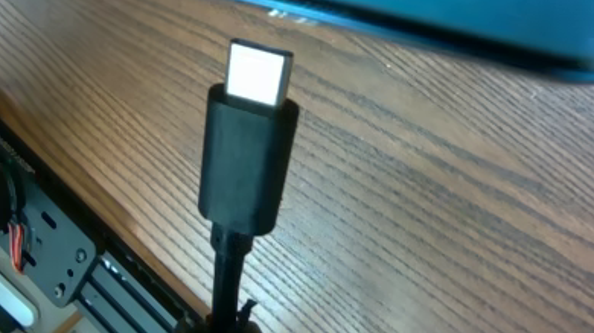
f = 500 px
Estimate the camera's range to pixel (2,63). Report lengths in cm. Number only.
35.4
Pixel (119,327) is how far from the camera (cm)? Number only.
34.1
Of the two, pixel (542,228) and pixel (41,17), which is closest to the camera?
pixel (542,228)
Say the depth of pixel (456,76). Report lengths in cm. Number only.
25.9
So how far away from us is pixel (431,145) in this picture (cm)? Number only.
26.9
